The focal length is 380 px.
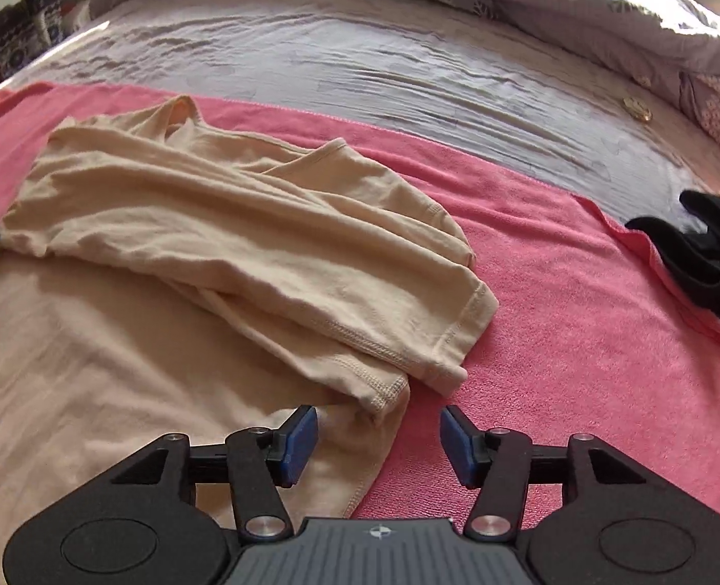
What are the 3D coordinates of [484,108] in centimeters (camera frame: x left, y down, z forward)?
(-13.8, -21.3, 38.5)

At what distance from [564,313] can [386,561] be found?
244 millimetres

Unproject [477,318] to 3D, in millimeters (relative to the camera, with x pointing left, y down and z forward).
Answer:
(-69, 15, 217)

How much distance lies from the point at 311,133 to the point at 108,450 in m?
0.289

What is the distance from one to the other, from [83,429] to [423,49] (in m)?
0.570

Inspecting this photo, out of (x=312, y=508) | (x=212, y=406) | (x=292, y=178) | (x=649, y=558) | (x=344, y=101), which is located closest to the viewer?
(x=649, y=558)

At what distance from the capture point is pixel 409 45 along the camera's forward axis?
47.1 centimetres

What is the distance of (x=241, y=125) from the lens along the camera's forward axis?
32.1 cm

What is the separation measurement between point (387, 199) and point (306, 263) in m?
0.082

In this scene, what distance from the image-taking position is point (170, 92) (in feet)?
1.162

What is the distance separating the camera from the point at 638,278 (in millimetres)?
270

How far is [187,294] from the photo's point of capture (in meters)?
0.201

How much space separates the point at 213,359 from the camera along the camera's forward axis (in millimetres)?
185

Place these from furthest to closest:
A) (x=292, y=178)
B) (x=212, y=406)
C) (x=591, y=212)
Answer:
1. (x=591, y=212)
2. (x=292, y=178)
3. (x=212, y=406)

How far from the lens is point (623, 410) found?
0.199 metres

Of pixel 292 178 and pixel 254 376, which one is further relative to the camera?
pixel 292 178

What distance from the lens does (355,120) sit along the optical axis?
1.130 feet

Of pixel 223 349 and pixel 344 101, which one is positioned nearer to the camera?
pixel 223 349

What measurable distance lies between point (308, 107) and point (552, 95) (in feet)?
1.164

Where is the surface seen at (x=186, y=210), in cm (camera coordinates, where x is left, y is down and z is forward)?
(11.3, -5.5, 22.9)

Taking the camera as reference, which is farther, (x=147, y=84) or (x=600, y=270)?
(x=147, y=84)

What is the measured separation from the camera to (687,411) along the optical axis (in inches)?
7.81

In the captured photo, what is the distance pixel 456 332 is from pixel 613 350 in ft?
0.414
